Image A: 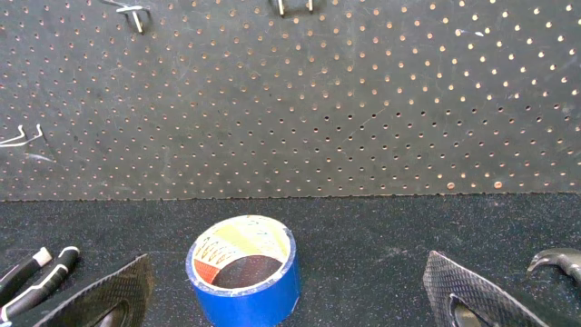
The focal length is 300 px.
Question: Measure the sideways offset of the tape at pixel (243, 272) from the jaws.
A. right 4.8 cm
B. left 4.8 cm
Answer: B.

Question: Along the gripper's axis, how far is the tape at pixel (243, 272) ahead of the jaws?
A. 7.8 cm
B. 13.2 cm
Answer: B.

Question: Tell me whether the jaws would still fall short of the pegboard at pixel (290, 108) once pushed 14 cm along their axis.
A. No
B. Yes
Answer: B.

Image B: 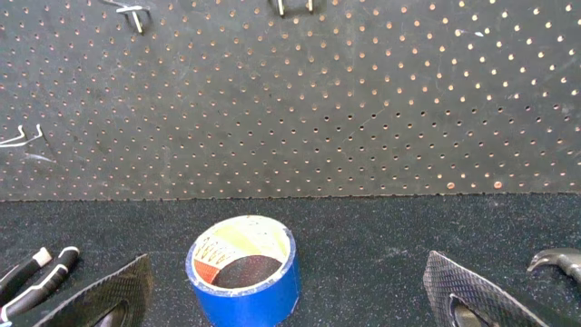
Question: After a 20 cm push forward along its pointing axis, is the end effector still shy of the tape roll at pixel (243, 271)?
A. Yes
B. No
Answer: B.

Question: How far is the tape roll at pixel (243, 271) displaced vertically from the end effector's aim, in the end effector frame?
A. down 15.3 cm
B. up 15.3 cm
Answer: A.

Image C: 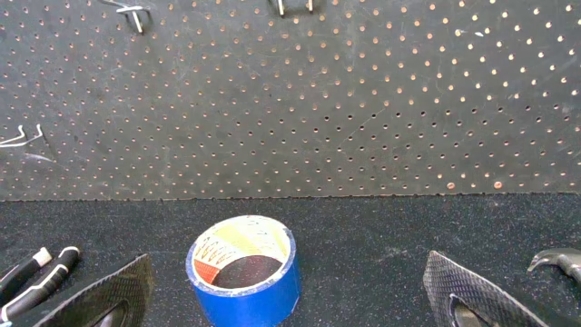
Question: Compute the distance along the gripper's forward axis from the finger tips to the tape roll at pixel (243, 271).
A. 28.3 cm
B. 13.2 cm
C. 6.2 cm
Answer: B.

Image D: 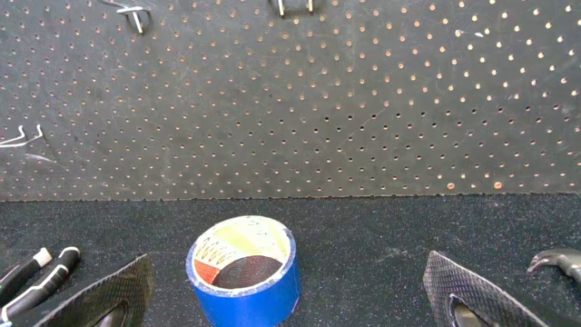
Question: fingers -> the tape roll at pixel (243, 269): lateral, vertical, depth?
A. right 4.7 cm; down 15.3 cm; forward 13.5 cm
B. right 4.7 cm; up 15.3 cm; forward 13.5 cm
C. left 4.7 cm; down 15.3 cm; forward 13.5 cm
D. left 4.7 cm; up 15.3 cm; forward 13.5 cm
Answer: C.

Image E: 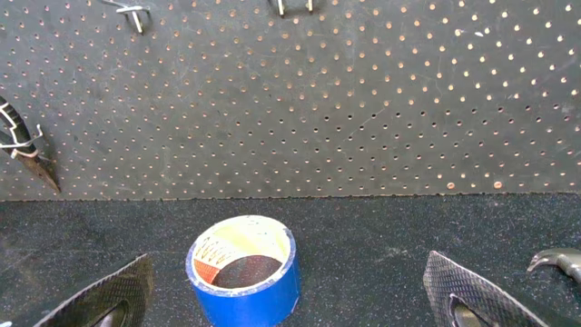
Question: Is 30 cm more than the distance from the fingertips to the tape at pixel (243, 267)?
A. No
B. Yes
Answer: B.

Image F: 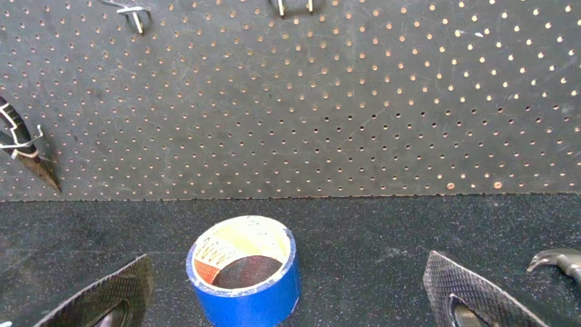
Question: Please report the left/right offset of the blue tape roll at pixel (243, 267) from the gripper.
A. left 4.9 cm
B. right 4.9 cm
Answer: A.

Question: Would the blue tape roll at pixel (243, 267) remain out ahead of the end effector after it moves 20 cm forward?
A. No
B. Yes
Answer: A.

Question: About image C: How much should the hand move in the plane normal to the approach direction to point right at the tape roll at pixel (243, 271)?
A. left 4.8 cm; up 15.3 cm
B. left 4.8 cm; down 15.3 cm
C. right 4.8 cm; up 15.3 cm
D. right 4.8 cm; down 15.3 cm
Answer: B.

